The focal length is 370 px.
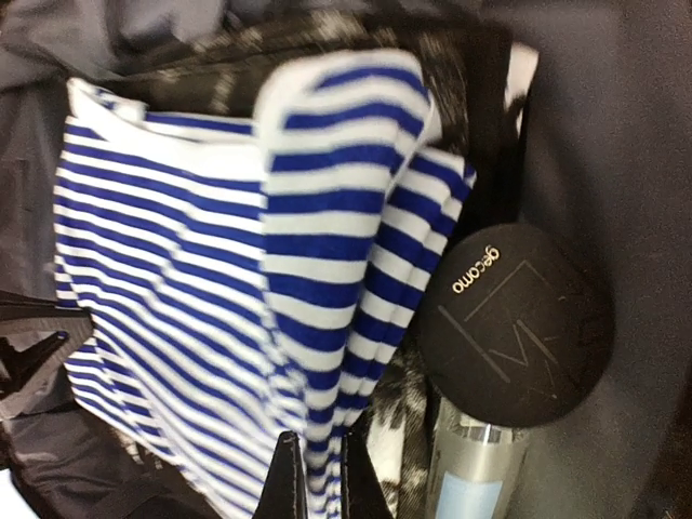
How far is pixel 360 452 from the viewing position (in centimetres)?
8.2

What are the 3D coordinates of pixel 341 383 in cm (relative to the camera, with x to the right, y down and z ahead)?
(0.1, 3.7, 10.9)

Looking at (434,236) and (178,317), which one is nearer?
(434,236)

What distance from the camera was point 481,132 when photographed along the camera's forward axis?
114 mm

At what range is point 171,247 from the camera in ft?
0.480

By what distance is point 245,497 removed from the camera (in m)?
0.141

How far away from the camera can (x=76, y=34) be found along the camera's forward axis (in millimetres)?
183

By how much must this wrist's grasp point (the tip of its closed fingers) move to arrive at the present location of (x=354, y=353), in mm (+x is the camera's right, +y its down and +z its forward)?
(5, -24, 17)

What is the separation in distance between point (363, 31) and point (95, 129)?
140mm

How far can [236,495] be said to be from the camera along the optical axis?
144 millimetres

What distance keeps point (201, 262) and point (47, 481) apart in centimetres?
28.2

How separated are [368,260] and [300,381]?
4.1 cm

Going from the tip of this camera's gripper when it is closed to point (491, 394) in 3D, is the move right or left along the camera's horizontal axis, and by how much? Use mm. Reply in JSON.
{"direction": "right", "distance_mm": 44}

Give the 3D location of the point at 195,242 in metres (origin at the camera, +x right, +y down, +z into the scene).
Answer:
(-0.056, -0.007, 0.139)

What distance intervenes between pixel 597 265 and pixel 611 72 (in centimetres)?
6.2

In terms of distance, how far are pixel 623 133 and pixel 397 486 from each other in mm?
143

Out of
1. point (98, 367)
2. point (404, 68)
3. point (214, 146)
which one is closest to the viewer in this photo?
point (404, 68)

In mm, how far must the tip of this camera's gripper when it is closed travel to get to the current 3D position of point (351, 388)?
21

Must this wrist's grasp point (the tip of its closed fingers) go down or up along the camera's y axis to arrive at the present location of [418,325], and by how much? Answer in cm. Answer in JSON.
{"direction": "up", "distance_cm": 3.2}

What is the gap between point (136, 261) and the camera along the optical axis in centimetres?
15.5

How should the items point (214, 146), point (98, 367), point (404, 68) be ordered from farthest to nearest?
point (98, 367), point (214, 146), point (404, 68)

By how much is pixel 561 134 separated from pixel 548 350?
0.246ft

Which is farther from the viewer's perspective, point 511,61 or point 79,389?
point 79,389

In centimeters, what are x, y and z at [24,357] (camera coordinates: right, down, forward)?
(-17.9, 5.5, 15.4)

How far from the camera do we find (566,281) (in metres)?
0.098

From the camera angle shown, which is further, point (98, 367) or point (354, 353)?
point (98, 367)

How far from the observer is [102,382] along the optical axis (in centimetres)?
18.3
